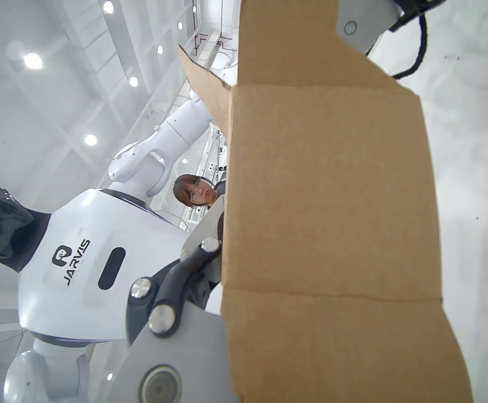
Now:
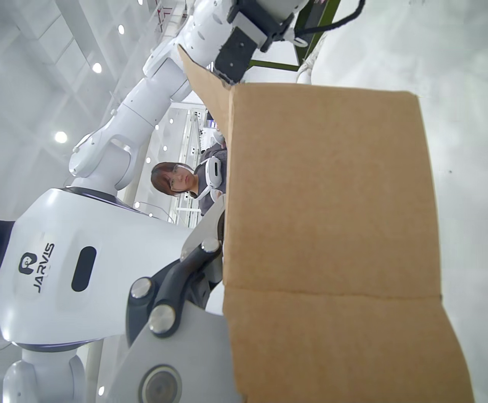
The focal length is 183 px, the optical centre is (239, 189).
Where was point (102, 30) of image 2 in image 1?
[143, 49]
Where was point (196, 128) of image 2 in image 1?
[217, 145]
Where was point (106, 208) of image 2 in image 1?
[138, 213]
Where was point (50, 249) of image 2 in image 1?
[85, 245]
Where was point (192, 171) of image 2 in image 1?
[212, 187]
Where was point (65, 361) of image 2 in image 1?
[74, 358]
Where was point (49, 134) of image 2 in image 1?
[80, 137]
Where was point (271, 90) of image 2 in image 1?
moved
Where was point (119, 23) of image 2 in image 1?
[159, 43]
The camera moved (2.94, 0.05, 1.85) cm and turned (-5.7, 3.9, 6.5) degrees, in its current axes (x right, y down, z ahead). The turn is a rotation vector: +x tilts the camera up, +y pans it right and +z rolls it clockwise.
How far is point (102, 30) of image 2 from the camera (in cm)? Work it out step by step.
In image 1: (143, 49)
Lens distortion: too large to triangulate
Depth by eye ≈ 360.4 cm
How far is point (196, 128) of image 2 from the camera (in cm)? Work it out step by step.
In image 1: (217, 145)
Lens distortion: small
With the camera's turn undone = (217, 145) rotated by (5.7, -3.9, -6.5) degrees = (197, 128)
Parallax in x = 197 − 196 = 1 px, too small to triangulate
Depth by eye ≈ 541.0 cm
